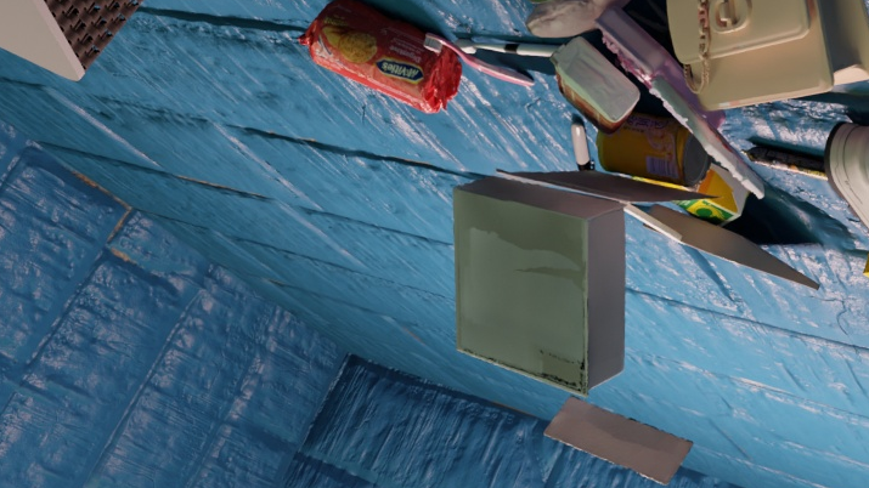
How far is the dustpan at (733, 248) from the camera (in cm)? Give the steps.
Opposite edges: (624, 209), (816, 282)
True size: about 23.2 cm
Size in pixels = sqrt((816 - 624)^2 + (282 - 209)^2) = 205 px
Focal length: about 1120 px
Depth = focal length * true size / size in pixels = 1120 * 23.2 / 205 = 126.8 cm
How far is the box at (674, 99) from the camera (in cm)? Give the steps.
Opposite edges: (601, 15), (764, 182)
True size: about 19.7 cm
Size in pixels = sqrt((764 - 601)^2 + (182 - 15)^2) = 233 px
Depth = focal length * true size / size in pixels = 1120 * 19.7 / 233 = 94.7 cm
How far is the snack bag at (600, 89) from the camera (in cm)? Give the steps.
Opposite edges: (555, 50), (628, 117)
True size: about 9.0 cm
Size in pixels = sqrt((628 - 555)^2 + (117 - 50)^2) = 99 px
Depth = focal length * true size / size in pixels = 1120 * 9.0 / 99 = 101.8 cm
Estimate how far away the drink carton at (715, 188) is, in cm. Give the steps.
Opposite edges: (728, 172), (691, 215)
True size: about 6.1 cm
Size in pixels = sqrt((728 - 691)^2 + (215 - 172)^2) = 57 px
Depth = focal length * true size / size in pixels = 1120 * 6.1 / 57 = 119.9 cm
